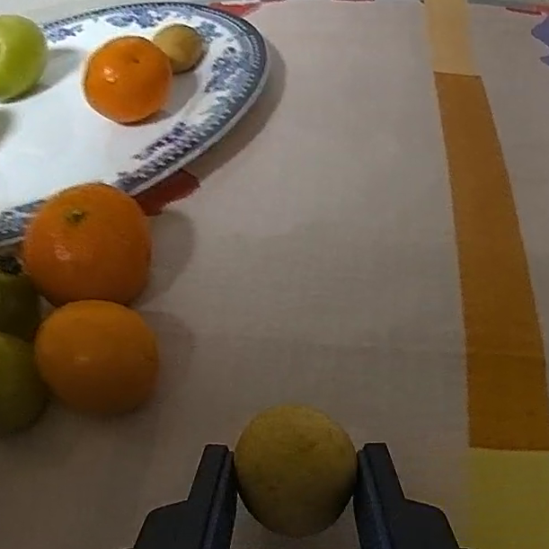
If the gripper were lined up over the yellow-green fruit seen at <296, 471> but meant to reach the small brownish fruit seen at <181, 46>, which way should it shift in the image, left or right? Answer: left
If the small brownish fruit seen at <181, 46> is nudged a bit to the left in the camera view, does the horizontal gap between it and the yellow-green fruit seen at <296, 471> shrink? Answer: no
